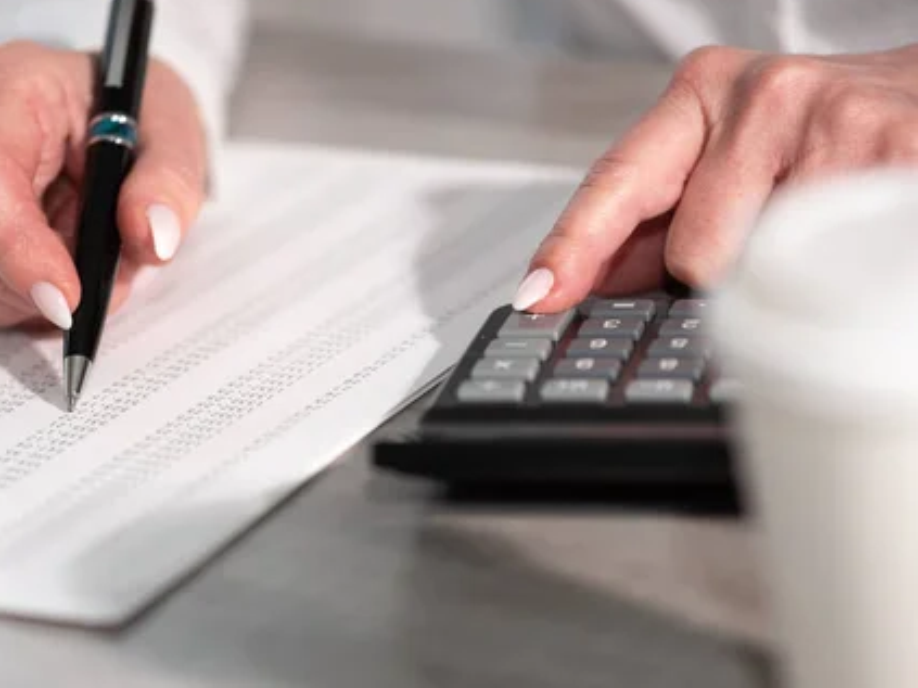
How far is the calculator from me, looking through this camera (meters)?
About 0.754 m.
